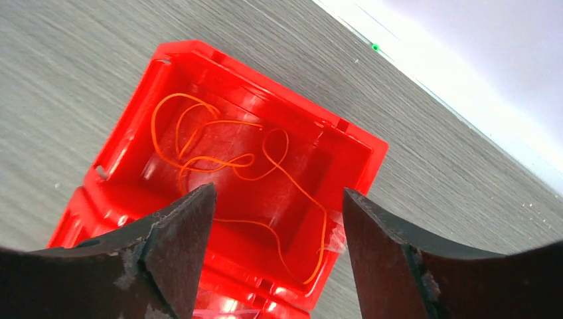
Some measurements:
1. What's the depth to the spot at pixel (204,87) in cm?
23.2
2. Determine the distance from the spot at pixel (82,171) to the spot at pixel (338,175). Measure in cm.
20.8
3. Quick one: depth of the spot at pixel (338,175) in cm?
21.7
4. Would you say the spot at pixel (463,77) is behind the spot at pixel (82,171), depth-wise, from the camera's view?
yes
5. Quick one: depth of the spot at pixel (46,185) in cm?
23.1
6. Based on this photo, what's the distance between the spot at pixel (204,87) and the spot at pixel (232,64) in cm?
6.3
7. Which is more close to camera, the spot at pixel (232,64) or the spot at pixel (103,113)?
spot at pixel (232,64)
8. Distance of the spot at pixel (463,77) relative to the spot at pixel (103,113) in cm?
33.1
